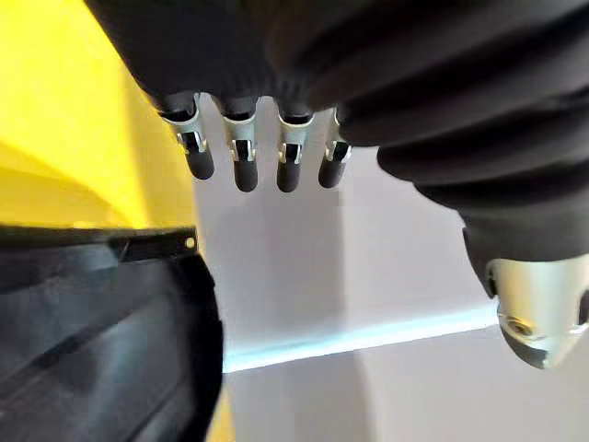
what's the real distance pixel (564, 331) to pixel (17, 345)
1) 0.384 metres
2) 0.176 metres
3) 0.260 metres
3
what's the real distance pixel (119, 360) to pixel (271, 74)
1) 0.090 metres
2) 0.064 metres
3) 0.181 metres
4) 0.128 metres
3
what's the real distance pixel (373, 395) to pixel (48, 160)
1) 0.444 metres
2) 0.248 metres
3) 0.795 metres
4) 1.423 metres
3
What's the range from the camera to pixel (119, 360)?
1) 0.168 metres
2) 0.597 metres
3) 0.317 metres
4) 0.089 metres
1
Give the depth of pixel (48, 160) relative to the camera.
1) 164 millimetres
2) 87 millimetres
1
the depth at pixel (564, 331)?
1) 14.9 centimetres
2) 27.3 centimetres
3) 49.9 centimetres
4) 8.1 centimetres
1
